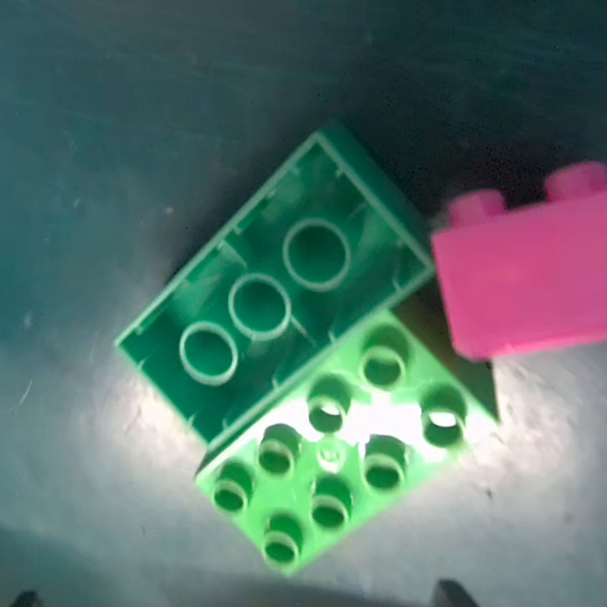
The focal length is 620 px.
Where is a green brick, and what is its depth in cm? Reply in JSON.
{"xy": [315, 256], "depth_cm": 11.8}
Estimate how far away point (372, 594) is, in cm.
16.3
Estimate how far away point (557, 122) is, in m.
0.116
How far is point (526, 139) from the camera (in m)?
0.118
